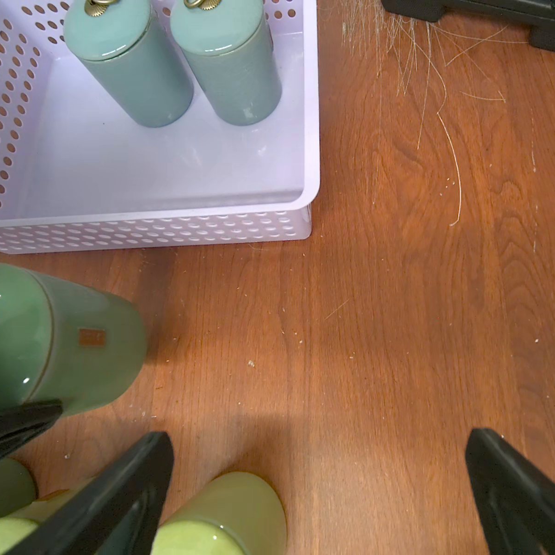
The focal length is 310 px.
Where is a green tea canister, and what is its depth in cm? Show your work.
Position in the image: (21, 345)
Edges: (17, 267), (23, 403)
Size in pixels = sqrt((23 - 17)^2 + (403 - 267)^2) = 136 px
Real size: about 6.4 cm
Distance from the camera = focal length * real size / size in pixels = 310 * 6.4 / 136 = 14.6 cm
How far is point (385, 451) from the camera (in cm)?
24.3
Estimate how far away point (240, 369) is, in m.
0.27
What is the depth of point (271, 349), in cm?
26.9
